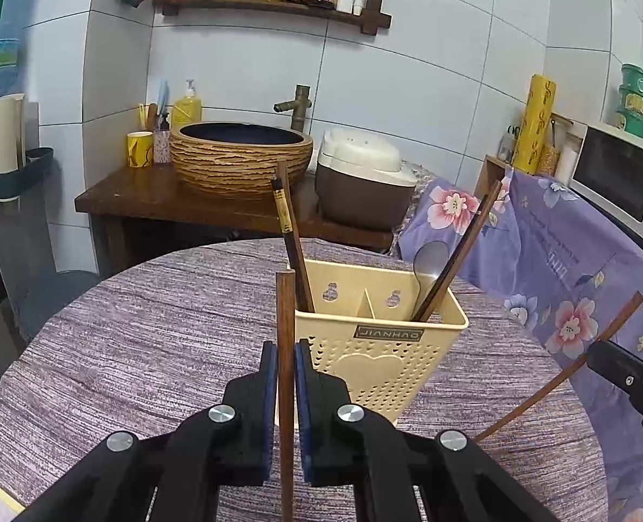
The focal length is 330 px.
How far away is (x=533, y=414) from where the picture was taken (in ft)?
1.132

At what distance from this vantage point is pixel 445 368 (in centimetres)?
40.6

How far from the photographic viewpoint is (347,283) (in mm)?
288

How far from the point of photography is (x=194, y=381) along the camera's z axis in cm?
31.7

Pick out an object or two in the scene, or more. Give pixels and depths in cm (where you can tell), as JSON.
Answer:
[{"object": "round table", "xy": [135, 335], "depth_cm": 34.7}, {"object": "microwave", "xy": [630, 179]}, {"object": "brown wooden chopstick", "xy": [286, 303], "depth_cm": 11.5}, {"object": "basin", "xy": [240, 155], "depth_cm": 67.7}, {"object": "rice cooker", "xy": [361, 179], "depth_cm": 66.3}, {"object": "cream perforated utensil holder", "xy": [380, 340], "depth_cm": 23.5}]

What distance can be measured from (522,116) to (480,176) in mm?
333

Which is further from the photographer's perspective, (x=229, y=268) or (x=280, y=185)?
(x=229, y=268)

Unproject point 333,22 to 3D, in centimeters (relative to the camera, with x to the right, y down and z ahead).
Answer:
(6.3, -78.7, 88.3)

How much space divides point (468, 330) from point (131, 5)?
1.124 meters

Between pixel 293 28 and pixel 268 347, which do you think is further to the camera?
pixel 293 28

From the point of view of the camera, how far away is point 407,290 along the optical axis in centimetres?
29.6

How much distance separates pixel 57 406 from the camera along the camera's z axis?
0.760ft

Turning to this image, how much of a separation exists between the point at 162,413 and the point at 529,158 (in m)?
1.211

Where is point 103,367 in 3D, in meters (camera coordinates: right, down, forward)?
(-0.239, 0.119, 0.294)

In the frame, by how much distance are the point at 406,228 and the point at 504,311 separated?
1.056ft

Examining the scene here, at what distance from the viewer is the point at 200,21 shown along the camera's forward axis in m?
0.833

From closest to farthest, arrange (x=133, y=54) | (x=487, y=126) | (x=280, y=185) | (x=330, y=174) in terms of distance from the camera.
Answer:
(x=280, y=185), (x=330, y=174), (x=133, y=54), (x=487, y=126)

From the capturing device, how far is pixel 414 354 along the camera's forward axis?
0.811ft
